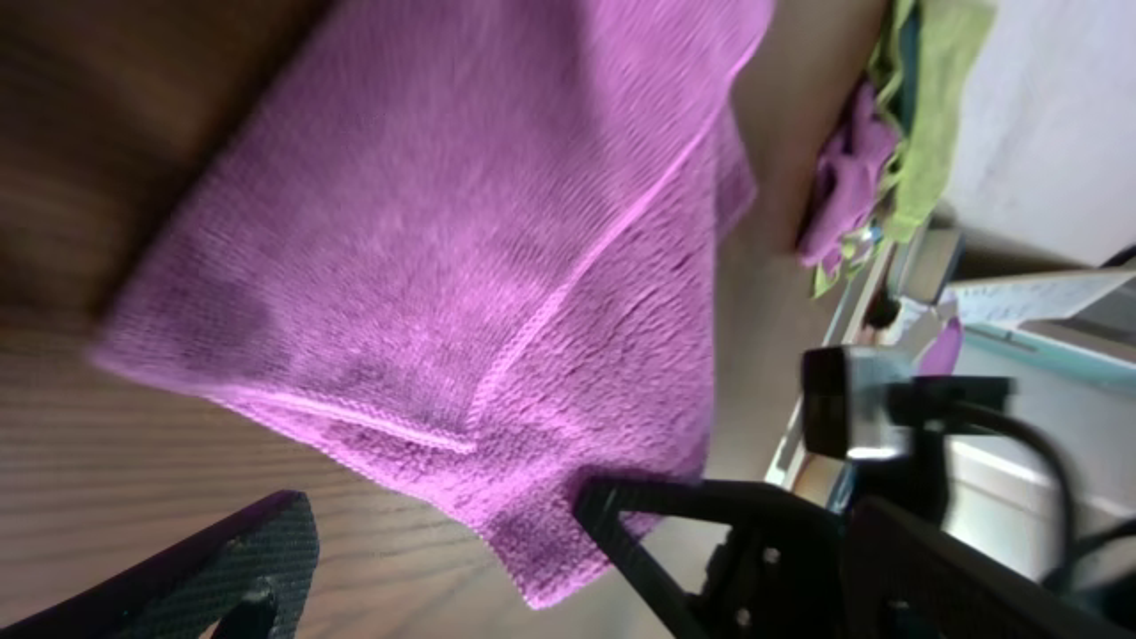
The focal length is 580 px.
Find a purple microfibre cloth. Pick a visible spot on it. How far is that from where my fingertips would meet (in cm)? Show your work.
Where the fingertips would meet: pixel (566, 524), depth ≈ 9.5 cm
Purple microfibre cloth: pixel (419, 284), depth ≈ 14.9 cm
Forward = object depth - fingertip depth = 14.9 - 9.5 = 5.4 cm
Right of the fingertips ≈ -3.9 cm
Down from the fingertips ≈ -4.3 cm
Straight-line distance = sqrt(forward^2 + right^2 + down^2) = sqrt(5.4^2 + (-3.9)^2 + (-4.3)^2) = 7.9 cm
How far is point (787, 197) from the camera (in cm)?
44.1
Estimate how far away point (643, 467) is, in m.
0.196
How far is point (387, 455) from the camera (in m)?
0.165
